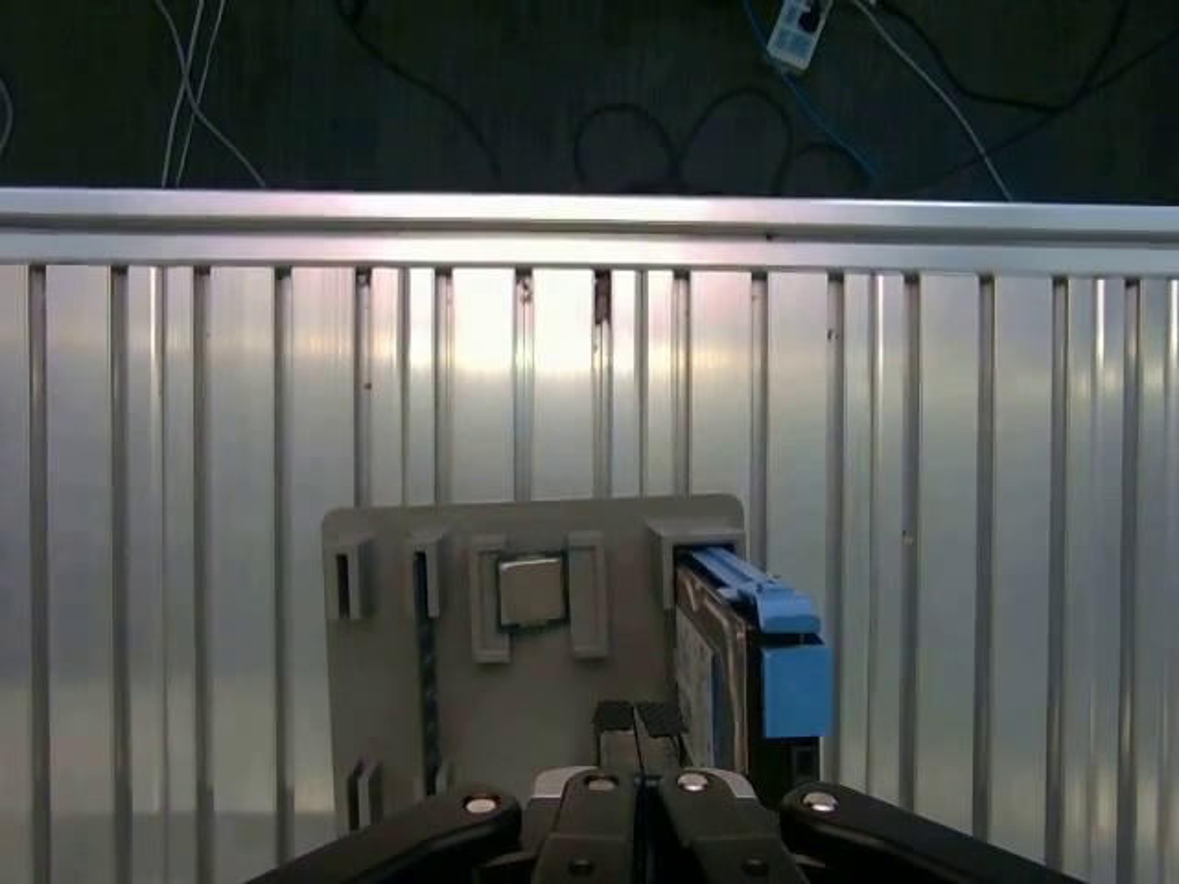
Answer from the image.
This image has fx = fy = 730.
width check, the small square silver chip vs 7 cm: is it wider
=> nope
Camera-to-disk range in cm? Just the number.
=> 25.1
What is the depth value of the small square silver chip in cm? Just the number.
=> 35.0
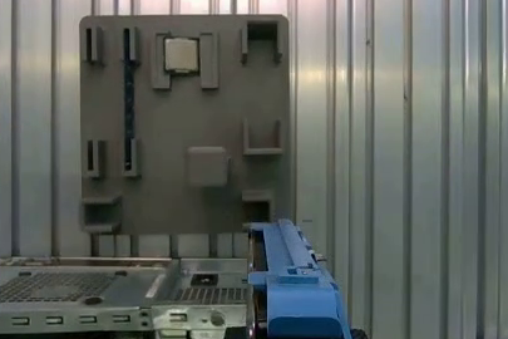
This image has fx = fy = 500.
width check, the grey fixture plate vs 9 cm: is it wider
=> yep
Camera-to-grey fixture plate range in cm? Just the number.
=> 49.4
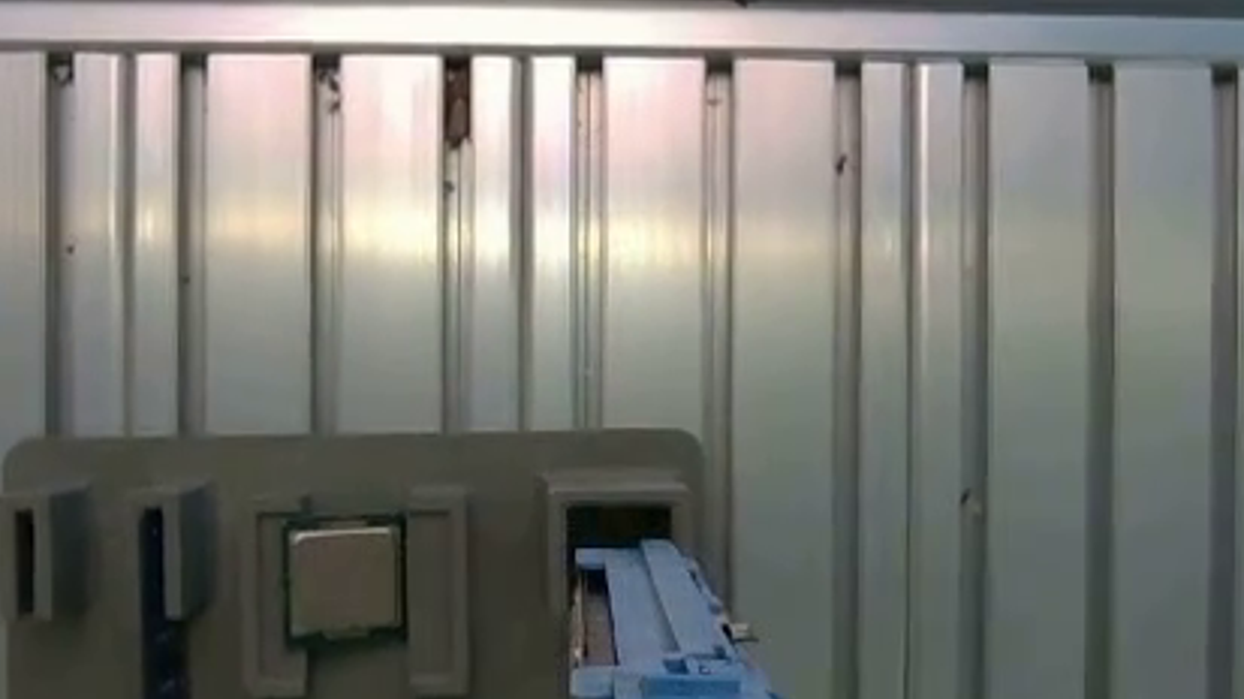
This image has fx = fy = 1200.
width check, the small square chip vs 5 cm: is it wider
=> nope
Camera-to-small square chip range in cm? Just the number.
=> 34.6
